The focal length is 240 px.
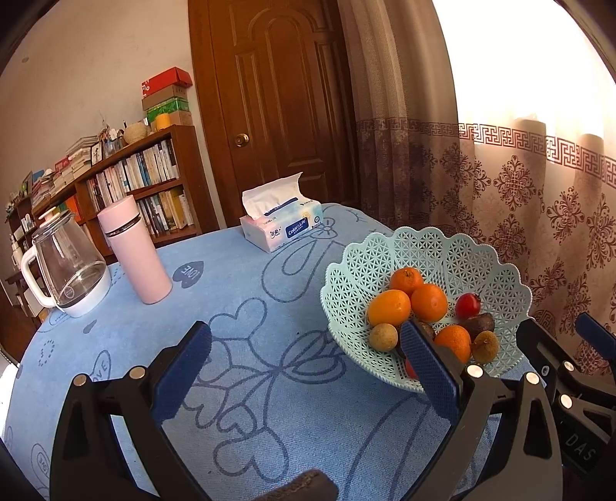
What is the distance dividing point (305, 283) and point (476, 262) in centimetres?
22.0

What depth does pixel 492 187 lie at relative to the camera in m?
0.441

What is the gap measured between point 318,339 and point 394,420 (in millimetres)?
112

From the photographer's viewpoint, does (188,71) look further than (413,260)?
Yes

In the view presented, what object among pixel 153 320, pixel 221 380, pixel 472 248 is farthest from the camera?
pixel 153 320

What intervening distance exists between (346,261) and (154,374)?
22.0 cm

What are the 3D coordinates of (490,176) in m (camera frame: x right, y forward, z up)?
(0.460, 0.432, 0.193)

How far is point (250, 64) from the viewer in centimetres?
91.5

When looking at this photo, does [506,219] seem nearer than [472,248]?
No

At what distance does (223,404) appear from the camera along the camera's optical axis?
174 mm

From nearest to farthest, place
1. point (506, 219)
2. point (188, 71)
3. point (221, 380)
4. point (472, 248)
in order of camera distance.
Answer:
point (221, 380), point (472, 248), point (506, 219), point (188, 71)

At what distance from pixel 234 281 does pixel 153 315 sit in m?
0.136

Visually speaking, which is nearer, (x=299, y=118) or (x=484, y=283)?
(x=484, y=283)

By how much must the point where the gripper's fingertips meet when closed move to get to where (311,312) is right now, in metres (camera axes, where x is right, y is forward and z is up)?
(0.007, 0.132, -0.031)

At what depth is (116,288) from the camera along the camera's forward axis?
35.5 cm

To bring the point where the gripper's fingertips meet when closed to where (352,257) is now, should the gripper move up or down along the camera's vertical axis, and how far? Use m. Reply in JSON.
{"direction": "up", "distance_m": 0.031}

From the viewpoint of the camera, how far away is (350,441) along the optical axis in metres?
0.135

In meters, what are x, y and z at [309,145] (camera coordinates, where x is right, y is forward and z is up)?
(0.020, 1.162, 0.572)

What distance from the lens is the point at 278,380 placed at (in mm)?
192

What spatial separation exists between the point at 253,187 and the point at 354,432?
49.39 inches

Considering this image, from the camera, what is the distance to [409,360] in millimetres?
97

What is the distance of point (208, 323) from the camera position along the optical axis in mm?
263

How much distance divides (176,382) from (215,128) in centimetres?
130.7

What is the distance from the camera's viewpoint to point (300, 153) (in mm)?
1178

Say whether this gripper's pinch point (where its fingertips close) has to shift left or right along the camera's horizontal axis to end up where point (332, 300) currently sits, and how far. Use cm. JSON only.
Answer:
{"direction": "right", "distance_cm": 2.6}

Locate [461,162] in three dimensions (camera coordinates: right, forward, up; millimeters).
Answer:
(470, 565, 276)

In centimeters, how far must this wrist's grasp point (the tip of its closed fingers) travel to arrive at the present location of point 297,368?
10.2
